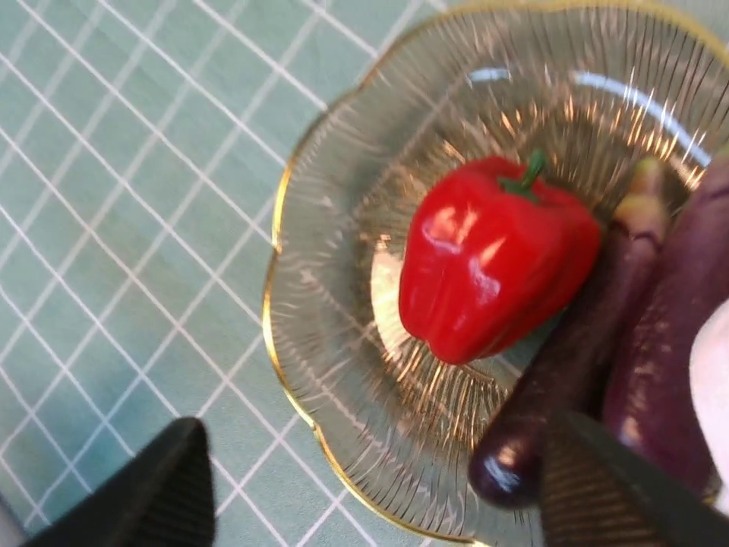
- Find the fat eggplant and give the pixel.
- (702, 281)
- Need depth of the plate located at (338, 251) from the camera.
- 36.4 cm.
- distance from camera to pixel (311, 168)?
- 37.4 cm.
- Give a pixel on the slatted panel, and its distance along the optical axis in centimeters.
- No slatted panel visible.
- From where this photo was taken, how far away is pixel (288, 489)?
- 36.2 cm.
